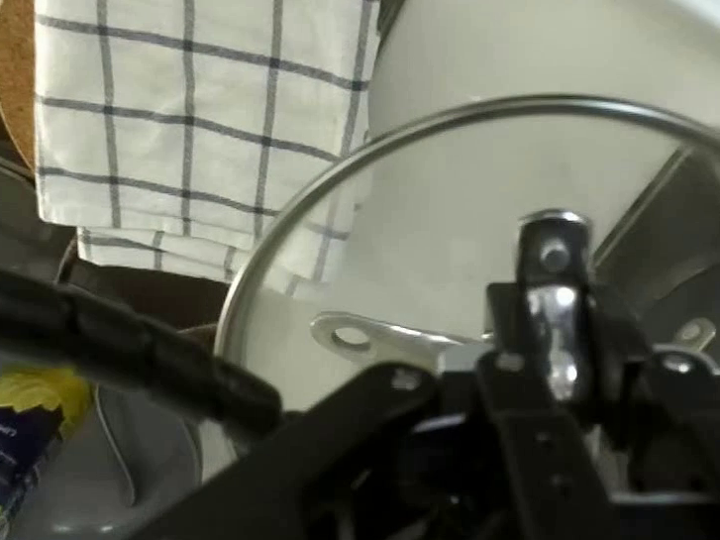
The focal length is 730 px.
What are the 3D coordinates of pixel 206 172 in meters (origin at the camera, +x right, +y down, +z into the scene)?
(-0.076, -0.048, 0.368)

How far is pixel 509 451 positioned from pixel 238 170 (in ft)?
0.951

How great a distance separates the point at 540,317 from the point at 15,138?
33.0 cm

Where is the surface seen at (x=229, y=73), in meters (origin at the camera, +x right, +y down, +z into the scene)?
(-0.059, -0.090, 0.337)

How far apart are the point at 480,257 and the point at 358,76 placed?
6.18 inches

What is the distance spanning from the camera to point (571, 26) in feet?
1.176

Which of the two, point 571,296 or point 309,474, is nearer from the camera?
point 309,474

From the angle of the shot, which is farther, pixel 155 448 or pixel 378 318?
pixel 155 448

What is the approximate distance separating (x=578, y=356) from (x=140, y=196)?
28.8cm

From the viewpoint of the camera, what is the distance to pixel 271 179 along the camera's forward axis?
363mm

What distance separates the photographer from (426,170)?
414mm

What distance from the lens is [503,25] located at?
0.364 meters

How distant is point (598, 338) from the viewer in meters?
0.142

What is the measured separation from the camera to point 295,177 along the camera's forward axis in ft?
1.178

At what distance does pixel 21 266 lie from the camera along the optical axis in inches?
19.10

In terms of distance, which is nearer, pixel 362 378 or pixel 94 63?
pixel 362 378

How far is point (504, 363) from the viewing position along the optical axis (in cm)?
12.5
